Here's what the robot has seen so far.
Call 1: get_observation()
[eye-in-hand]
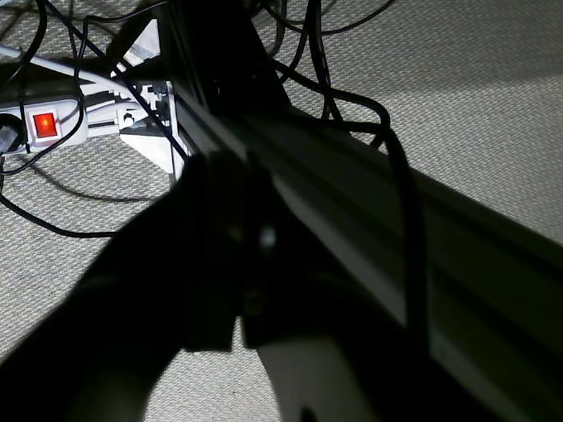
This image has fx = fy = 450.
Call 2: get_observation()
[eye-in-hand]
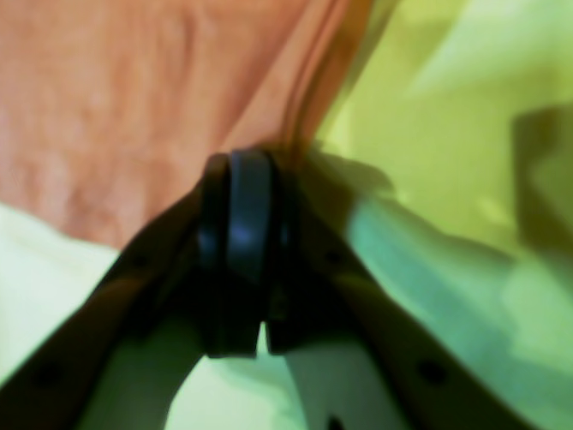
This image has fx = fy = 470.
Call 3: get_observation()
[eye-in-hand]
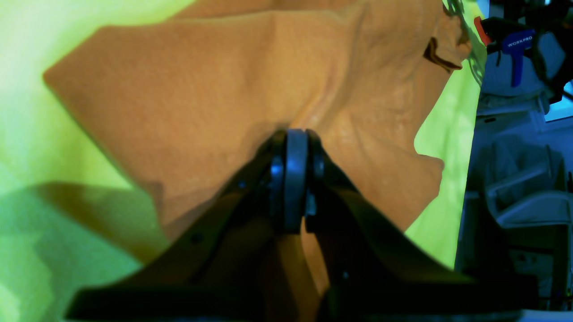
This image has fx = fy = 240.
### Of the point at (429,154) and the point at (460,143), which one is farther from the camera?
the point at (460,143)

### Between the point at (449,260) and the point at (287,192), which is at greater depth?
the point at (449,260)

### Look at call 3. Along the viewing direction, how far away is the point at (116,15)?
roughly 9.7 centimetres

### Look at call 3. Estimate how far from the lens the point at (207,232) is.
roughly 6.6 centimetres

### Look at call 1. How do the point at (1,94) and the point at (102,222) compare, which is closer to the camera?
the point at (1,94)

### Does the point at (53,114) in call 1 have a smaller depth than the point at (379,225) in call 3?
no

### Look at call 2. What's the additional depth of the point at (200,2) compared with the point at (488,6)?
roughly 2.7 centimetres

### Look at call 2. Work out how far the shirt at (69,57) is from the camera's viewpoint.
roughly 15.1 centimetres

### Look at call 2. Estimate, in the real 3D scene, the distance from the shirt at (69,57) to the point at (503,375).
roughly 16.3 centimetres

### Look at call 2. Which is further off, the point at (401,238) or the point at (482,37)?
the point at (401,238)

